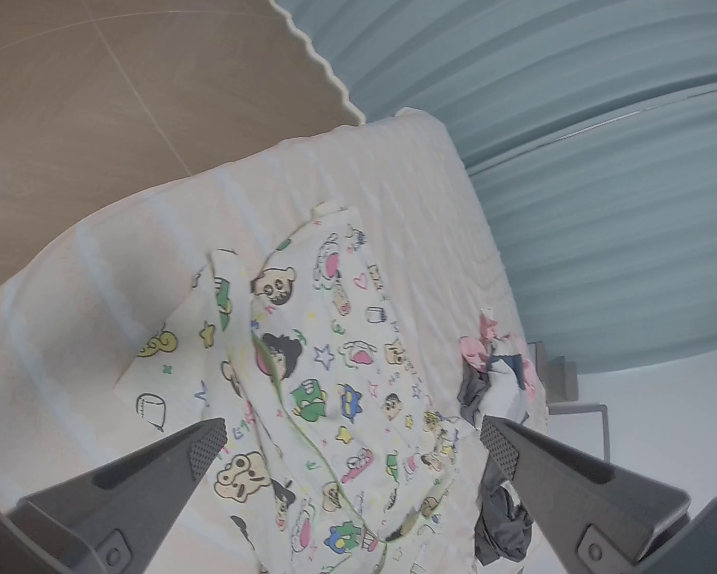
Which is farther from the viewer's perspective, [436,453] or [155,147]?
[155,147]

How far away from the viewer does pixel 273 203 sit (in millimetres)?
298

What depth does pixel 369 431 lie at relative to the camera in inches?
12.48

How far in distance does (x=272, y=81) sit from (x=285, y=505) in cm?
132.9

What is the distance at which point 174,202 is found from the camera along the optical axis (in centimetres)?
21.5

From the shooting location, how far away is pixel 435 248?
1.976ft

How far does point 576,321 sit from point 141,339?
204.8cm

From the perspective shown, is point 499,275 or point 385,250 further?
point 499,275

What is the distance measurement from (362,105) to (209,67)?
0.83m

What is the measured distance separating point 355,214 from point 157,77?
32.51 inches

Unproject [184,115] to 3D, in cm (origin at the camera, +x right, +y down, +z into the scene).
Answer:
(-51.6, -51.4, 62.3)

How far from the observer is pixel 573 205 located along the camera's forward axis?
1083 mm

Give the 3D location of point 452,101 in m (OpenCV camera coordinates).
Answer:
(0.453, -0.887, 1.086)

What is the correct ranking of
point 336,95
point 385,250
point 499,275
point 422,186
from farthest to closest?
point 336,95 > point 499,275 > point 422,186 > point 385,250

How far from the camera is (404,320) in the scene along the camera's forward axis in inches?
17.41

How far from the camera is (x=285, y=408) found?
23.2 cm

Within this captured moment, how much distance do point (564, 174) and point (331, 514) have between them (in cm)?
150.2

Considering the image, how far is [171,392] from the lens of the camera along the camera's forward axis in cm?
17.1

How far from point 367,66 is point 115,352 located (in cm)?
157.1

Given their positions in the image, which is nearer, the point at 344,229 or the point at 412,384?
the point at 344,229

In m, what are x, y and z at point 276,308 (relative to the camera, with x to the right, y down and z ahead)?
(-0.082, 0.021, 0.259)

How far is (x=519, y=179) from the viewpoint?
1142 millimetres

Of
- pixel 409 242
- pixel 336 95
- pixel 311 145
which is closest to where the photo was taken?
pixel 311 145
